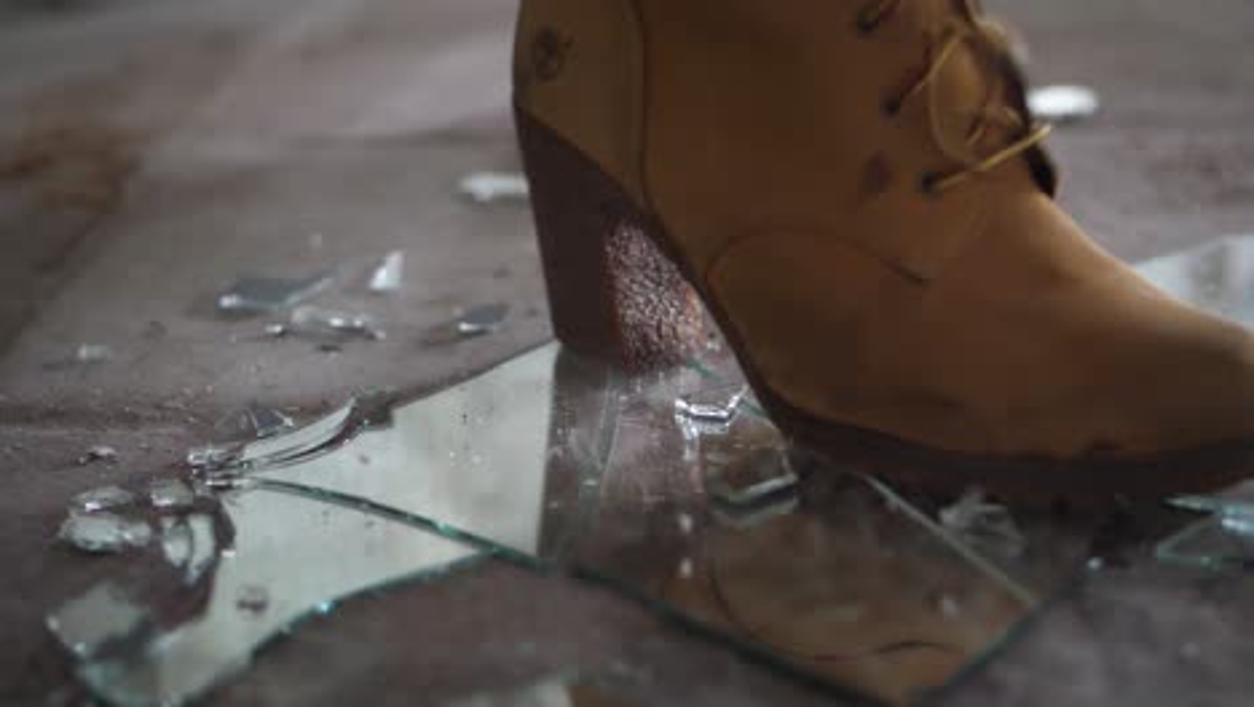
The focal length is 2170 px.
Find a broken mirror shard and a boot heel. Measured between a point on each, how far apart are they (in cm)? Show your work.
Broken mirror shard: pixel (274, 445), depth ≈ 65.9 cm
Boot heel: pixel (604, 261), depth ≈ 66.0 cm
Difference across the image ≈ 11.5 cm
Depth difference = 66.0 − 65.9 = 0.1 cm
Straight-line distance = √(difference across the image² + depth difference²) = √(11.5² + 0.1²) = 11.5 cm
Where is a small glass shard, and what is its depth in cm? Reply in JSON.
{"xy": [271, 293], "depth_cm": 79.8}
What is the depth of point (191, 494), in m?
0.638
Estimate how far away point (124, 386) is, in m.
0.723
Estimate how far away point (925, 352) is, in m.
0.577
